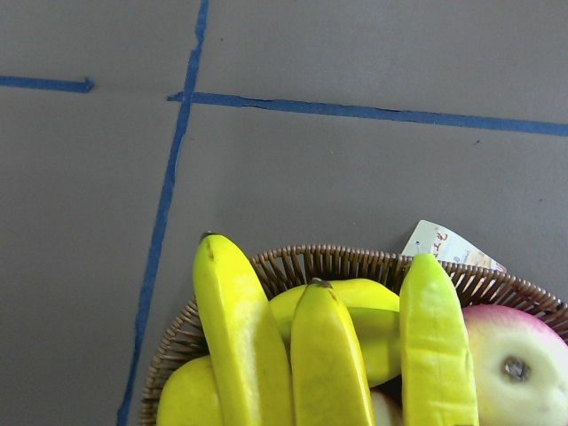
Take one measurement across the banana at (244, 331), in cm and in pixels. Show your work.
Actual span ≈ 3.9 cm
Endpoints: (206, 340), (276, 324)
Span in pixels = √((276 - 206)² + (340 - 324)²) = 72 px
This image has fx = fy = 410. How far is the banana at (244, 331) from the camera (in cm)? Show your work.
Depth = focal length · actual span / span in pixels = 410 · 3.9 / 72 = 22.2 cm
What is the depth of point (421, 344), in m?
0.213
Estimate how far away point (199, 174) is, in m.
0.341
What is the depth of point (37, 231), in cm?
34.2
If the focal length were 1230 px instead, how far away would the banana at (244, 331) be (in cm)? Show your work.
Depth = focal length · actual span / span in pixels = 1230 · 3.9 / 72 = 66.6 cm
